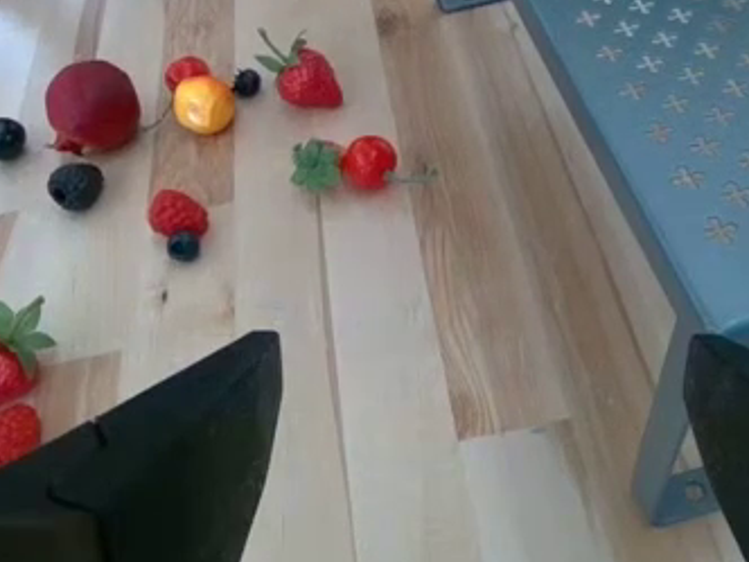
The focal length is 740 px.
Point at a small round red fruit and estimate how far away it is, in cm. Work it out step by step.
Location: (366, 159)
Opposite edges: (339, 162), (395, 162)
Apparent span = 395 − 339 = 56 px
Physical span ≈ 2.7 cm
Distance from the camera = focal length × physical span / apparent span = 740 × 2.7 / 56 = 35.7 cm
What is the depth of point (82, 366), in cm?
31.7
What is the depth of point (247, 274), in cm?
33.5
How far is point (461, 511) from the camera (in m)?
0.257
